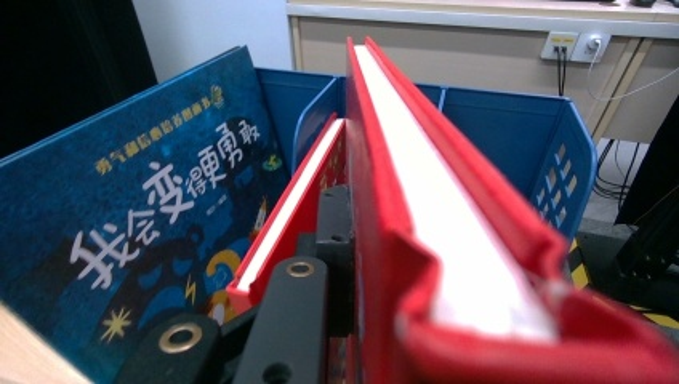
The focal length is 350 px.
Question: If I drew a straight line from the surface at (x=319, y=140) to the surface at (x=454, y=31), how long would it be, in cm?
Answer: Just about 120.3 centimeters.

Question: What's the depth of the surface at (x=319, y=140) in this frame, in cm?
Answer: I'd estimate 24.3 centimeters.

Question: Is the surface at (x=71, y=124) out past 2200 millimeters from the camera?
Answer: no

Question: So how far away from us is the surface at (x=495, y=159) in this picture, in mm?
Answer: Roughly 272 millimeters.

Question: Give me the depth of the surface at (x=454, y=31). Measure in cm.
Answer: Somewhere near 123.2 centimeters.

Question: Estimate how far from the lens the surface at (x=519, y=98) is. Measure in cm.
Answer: Somewhere near 24.2 centimeters.

